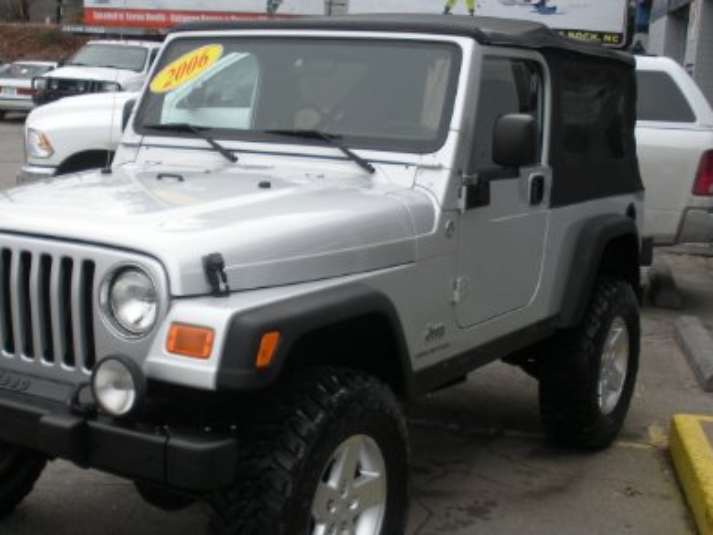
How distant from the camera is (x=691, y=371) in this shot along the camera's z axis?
7.92m

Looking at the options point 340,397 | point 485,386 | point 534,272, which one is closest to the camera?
point 340,397

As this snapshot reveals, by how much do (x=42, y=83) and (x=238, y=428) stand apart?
20335 millimetres

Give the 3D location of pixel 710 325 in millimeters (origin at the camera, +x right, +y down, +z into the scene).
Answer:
(2805, 469, 9438)

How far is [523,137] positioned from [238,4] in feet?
79.1

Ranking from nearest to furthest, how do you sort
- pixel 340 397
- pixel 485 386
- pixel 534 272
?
1. pixel 340 397
2. pixel 534 272
3. pixel 485 386

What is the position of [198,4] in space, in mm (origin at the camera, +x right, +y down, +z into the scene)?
(-3777, -6280, 27762)

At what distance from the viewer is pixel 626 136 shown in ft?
20.7

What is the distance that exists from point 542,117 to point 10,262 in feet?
8.56

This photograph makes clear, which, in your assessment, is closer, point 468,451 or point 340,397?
point 340,397

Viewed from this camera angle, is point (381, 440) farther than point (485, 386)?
No

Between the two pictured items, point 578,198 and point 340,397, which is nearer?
point 340,397

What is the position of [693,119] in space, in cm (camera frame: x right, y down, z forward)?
(275, -121, 977)

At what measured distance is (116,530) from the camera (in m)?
4.64

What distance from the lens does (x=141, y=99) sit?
204 inches

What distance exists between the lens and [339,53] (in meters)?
4.74

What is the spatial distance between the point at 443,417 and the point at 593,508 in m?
1.48

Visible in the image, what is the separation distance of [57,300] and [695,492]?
2.98m

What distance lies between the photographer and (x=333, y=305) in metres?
3.56

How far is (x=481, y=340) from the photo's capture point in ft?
15.6

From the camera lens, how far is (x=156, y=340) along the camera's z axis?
3294mm

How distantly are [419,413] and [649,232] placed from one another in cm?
380

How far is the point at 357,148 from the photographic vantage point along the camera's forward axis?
4563 millimetres
